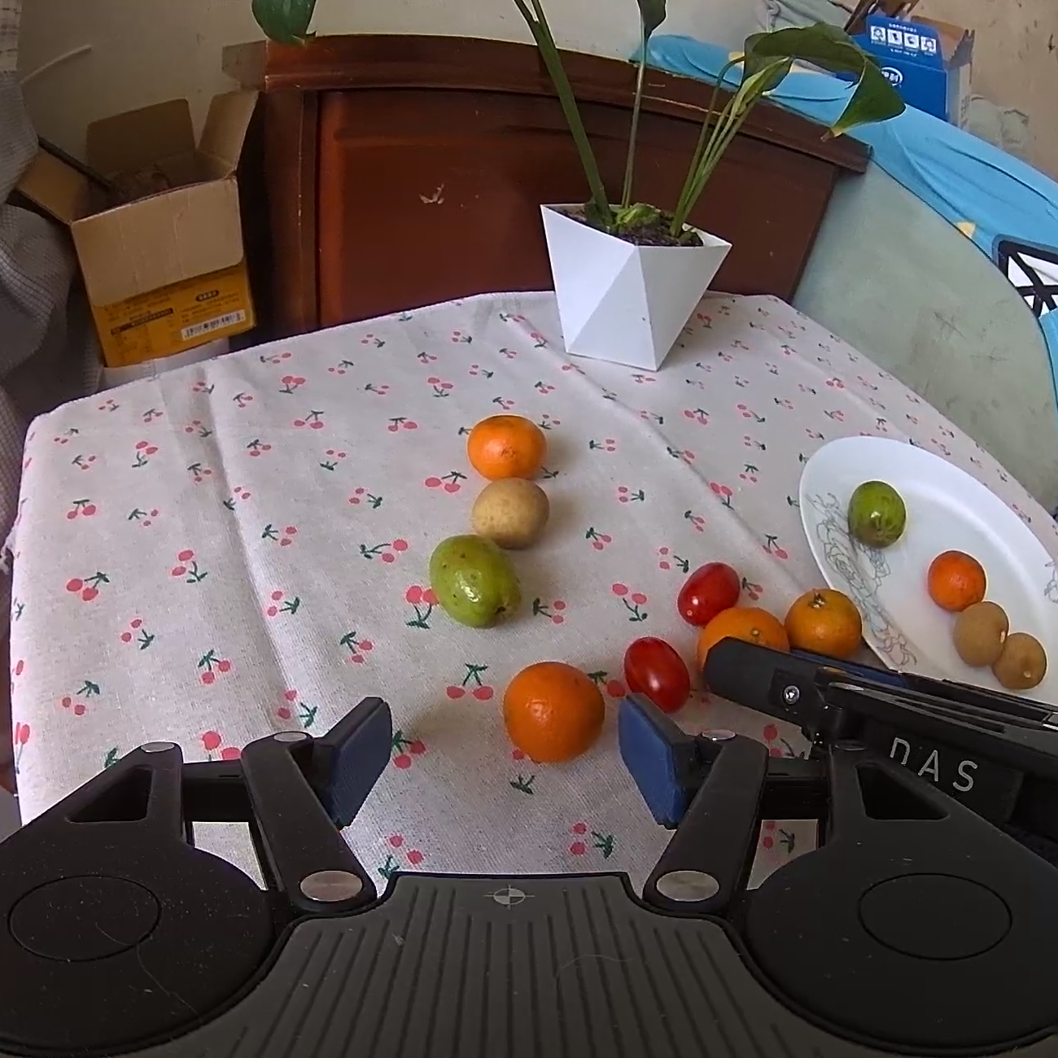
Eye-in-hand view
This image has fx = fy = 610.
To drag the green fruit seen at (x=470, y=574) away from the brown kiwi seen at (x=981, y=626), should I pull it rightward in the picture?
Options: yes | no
no
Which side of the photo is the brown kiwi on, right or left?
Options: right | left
right
